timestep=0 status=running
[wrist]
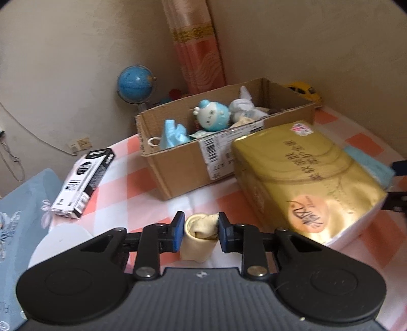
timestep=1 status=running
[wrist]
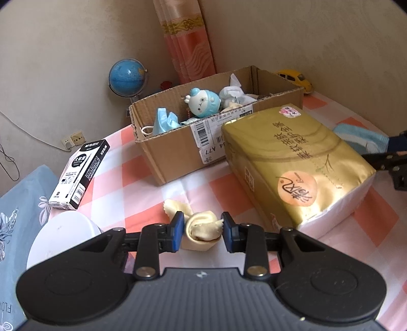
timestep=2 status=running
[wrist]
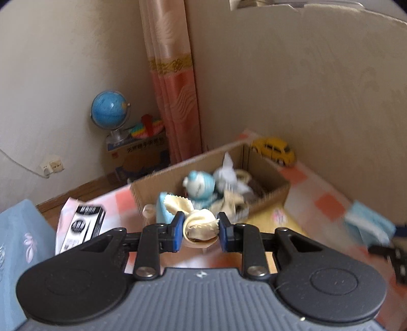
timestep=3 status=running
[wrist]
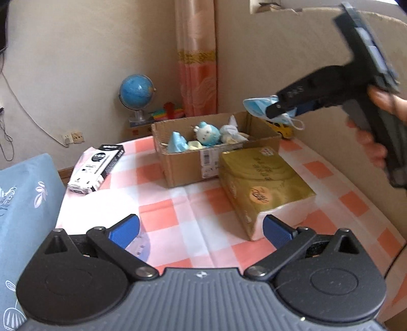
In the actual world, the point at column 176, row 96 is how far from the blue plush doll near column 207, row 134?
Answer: 0.970 meters.
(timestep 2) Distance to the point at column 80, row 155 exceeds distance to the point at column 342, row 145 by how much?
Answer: 0.748 meters.
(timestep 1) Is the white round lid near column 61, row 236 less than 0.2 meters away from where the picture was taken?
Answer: Yep.
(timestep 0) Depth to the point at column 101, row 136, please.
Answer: 1.122 meters.
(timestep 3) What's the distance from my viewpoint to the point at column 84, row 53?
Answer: 0.835 meters.
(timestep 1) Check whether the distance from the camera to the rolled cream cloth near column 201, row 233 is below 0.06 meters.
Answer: Nope.
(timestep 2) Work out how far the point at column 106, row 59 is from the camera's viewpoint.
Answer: 0.826 meters.
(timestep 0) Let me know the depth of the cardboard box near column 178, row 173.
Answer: 0.201 meters.
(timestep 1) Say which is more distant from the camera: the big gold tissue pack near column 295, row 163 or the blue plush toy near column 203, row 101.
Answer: The blue plush toy.
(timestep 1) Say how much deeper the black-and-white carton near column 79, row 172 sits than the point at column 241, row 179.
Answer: 0.080 meters.
